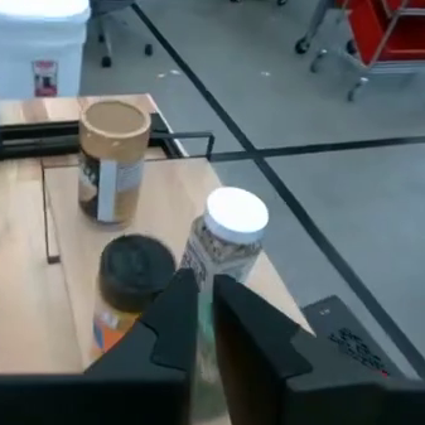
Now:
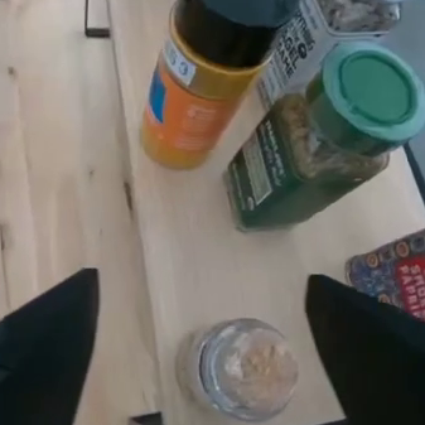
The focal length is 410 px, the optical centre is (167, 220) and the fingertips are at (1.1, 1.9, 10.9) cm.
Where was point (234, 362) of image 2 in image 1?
out of view
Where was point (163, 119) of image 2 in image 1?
[103, 348]
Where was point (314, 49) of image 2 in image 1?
[208, 275]
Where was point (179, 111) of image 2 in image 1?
[112, 341]
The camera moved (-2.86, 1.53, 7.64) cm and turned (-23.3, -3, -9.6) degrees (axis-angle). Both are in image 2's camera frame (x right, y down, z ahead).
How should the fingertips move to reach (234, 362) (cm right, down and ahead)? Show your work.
In image 1: out of view, so can't triangulate
Depth ≈ 15.7 cm
Right of the camera = (x - centre x) * depth / focal length = (234 - 167) * 15.7 / 410 = 2.6 cm
Down from the camera = (y - centre y) * depth / focal length = (362 - 220) * 15.7 / 410 = 5.4 cm
Offset = (right, down, depth) - fingertips = (2.6, 5.4, 15.7) - (1.1, 1.9, 10.9) = (1.5, 3.5, 4.8) cm
Between the fingers? no
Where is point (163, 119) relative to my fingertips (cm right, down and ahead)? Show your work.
In image 1: (103, 348)
Lens distortion: small
Corrected for the turn = (103, 348) rotated by (23.3, 3, 9.6) degrees = (121, 168)
Disparity in y = 168 - 119 = 49 px
Pixels from centre = 168 - 220 = -52 px
Depth = (focal length * move down - pixels from centre * move ahead) / disparity = (410 * 1.53 - (-52) * 7.64) / 49 = (627.3 - (-397.28)) / 49 = 1024.58 / 49 = 20.9 cm
Right of the camera = (x - centre x) * depth / focal length = (163 - 167) * 20.9 / 410 = -0.2 cm
Down from the camera = (y - centre y) * depth / focal length = (119 - 220) * 20.9 / 410 = -5.1 cm
Offset = (right, down, depth) - fingertips = (-0.2, -5.1, 20.9) - (1.1, 1.9, 10.9) = (-1.3, -7.0, 10.0) cm
Between the fingers? no
